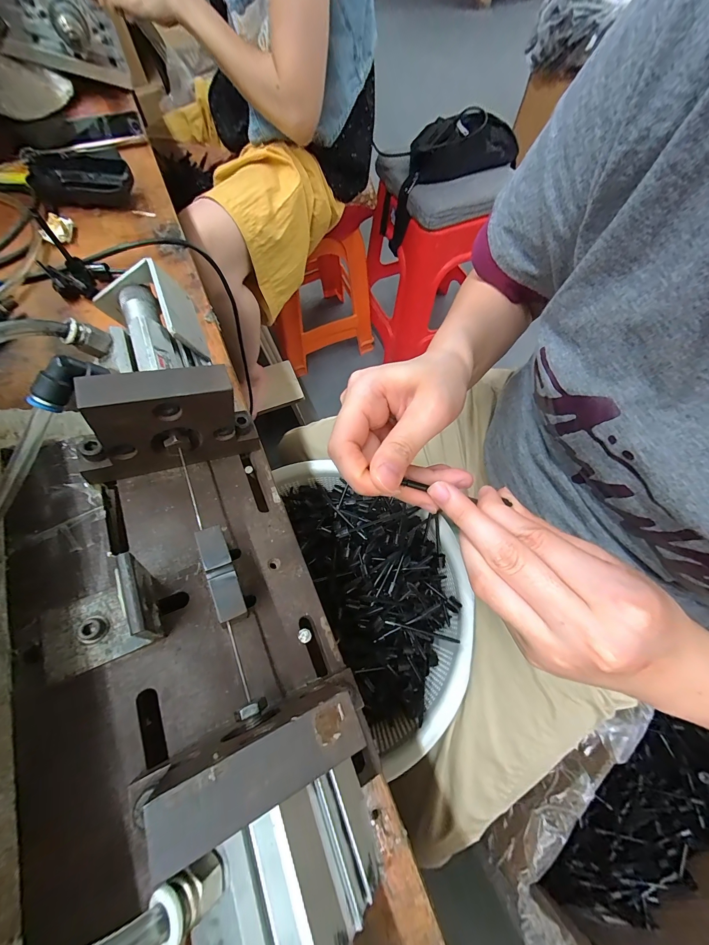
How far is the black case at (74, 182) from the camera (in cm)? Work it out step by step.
Edges: (27, 179), (133, 183)
Real span ~ 12.4 cm
Span in pixels = sqrt((133 - 27)**2 + (183 - 179)**2) = 106 px
Focal length ~ 330 px
Distance = focal length * real span / span in pixels = 330 * 12.4 / 106 = 38.6 cm
